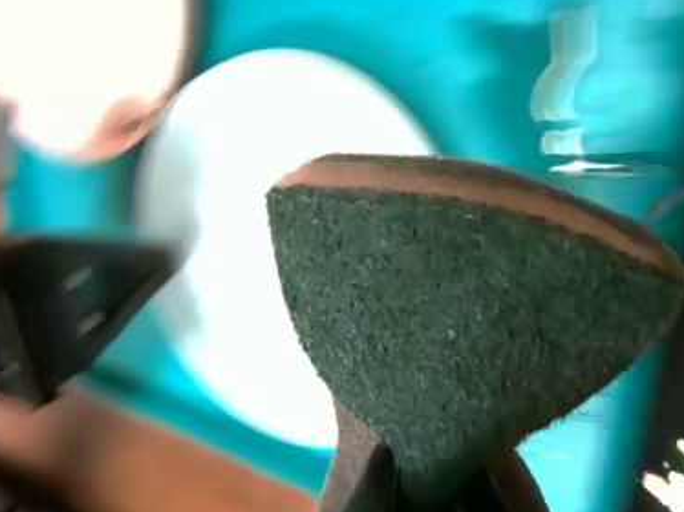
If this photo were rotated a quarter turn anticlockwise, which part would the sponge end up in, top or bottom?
top
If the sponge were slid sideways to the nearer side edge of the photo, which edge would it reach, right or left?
right
